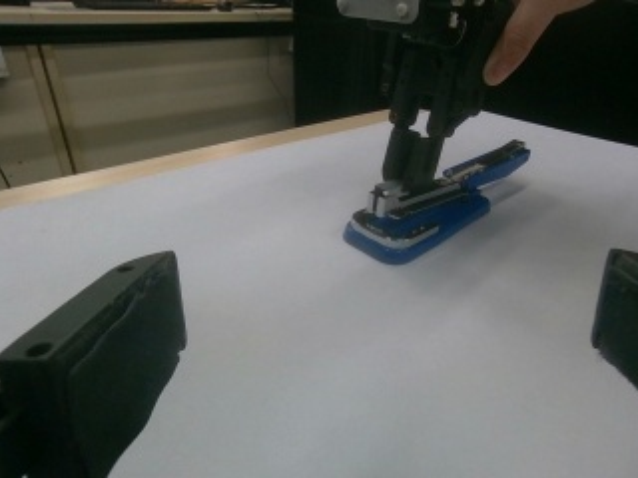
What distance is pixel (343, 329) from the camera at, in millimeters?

234 mm

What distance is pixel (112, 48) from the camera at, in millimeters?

1343 mm

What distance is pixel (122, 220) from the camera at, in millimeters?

328 mm

